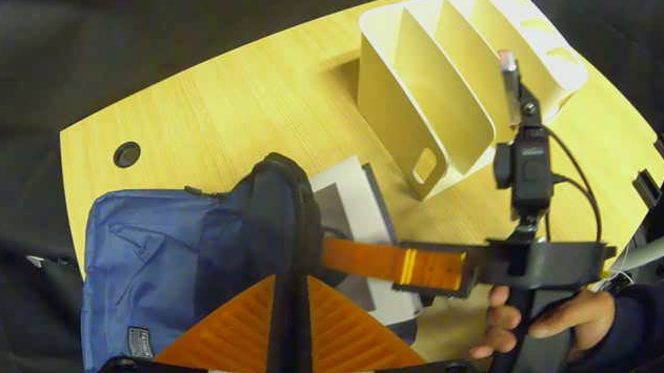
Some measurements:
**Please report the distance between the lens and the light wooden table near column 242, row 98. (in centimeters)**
About 58.4 centimeters.

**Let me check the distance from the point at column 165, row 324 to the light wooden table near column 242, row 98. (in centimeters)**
About 45.4 centimeters.

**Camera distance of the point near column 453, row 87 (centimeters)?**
About 44.4 centimeters.

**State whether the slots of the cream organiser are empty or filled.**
empty

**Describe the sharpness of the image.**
slightly blurry

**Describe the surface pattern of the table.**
The table has a light wood-grain pattern.

